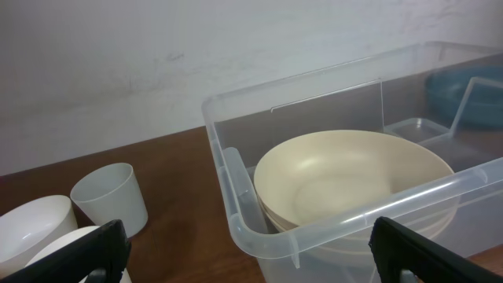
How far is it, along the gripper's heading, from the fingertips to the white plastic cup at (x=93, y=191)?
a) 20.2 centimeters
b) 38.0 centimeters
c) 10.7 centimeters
a
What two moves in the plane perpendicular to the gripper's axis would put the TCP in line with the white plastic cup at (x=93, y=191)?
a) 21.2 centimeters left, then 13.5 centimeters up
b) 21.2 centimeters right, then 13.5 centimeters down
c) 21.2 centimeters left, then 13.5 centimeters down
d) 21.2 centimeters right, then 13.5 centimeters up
c
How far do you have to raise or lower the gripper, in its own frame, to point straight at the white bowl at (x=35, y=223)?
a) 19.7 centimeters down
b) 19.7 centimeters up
a
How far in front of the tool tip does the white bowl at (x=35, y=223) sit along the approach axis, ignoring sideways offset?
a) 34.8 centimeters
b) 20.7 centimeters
b
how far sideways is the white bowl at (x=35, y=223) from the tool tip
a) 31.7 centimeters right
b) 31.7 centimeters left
b
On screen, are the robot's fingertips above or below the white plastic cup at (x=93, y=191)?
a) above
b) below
b
